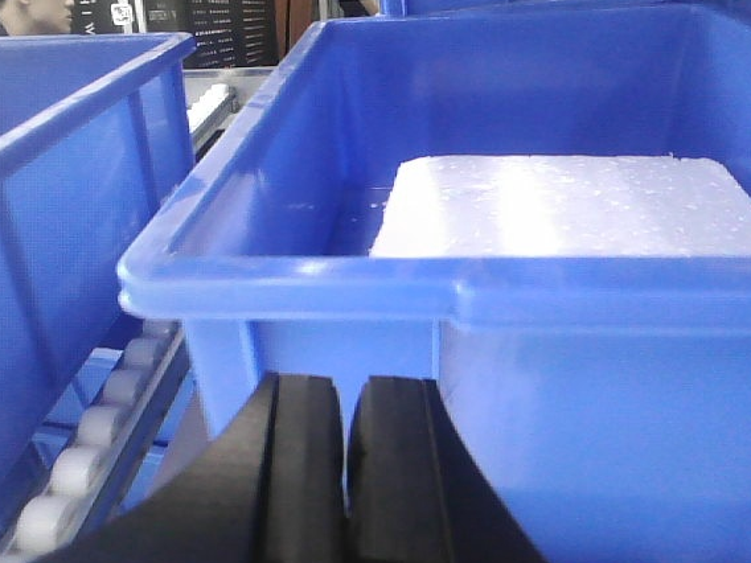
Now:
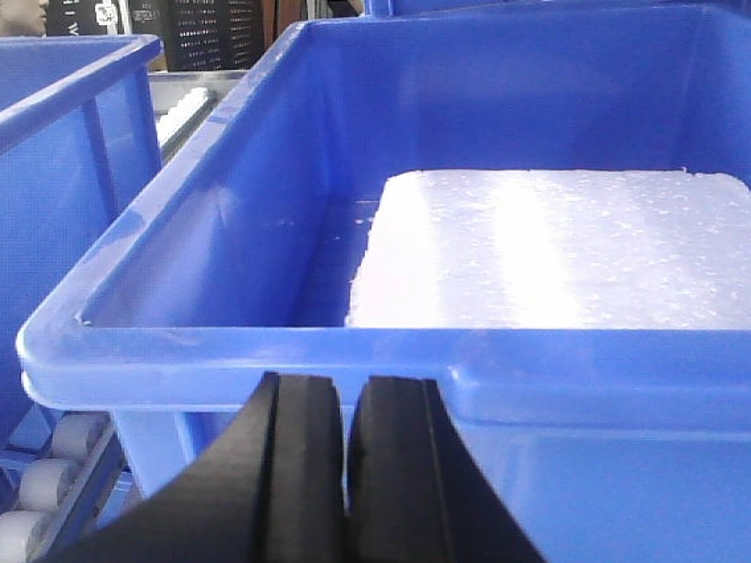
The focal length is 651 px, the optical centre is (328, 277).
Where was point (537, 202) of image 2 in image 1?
[536, 184]
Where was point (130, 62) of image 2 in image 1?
[169, 57]
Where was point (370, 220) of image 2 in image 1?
[384, 203]
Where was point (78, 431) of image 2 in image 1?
[128, 380]
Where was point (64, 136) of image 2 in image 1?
[111, 123]
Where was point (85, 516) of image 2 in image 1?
[136, 450]
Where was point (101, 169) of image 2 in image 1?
[141, 154]
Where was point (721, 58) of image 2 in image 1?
[708, 54]
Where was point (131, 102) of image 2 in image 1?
[167, 94]
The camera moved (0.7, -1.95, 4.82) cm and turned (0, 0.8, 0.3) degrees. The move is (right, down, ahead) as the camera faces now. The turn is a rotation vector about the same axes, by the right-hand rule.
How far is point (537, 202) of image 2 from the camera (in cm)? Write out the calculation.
Same point in image 1: (536, 184)
Lens distortion: small
Without the rotation = (536, 184) rotated by (0, -0.8, -0.3) degrees = (526, 183)
Parallax in y = 183 − 202 = -19 px
Pixels from centre = 183 − 277 = -94 px
Depth = (focal length × move down − pixels from centre × move ahead) / parallax = (651 × (-1.95) − (-94) × 4.82) / (-19) = (-1269.45 − (-453.08)) / (-19) = -816.37 / (-19) = 43.0 cm
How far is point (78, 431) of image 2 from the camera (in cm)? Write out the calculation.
Same point in image 1: (128, 380)
Lens distortion: small
Without the rotation = (128, 380) rotated by (0, -0.8, -0.3) degrees = (119, 382)
Parallax in y = 382 − 431 = -49 px
Pixels from centre = 382 − 277 = 105 px
Depth = (focal length × move down − pixels from centre × move ahead) / parallax = (651 × (-1.95) − 105 × 4.82) / (-49) = (-1269.45 − 506.1) / (-49) = -1775.55 / (-49) = 36.2 cm
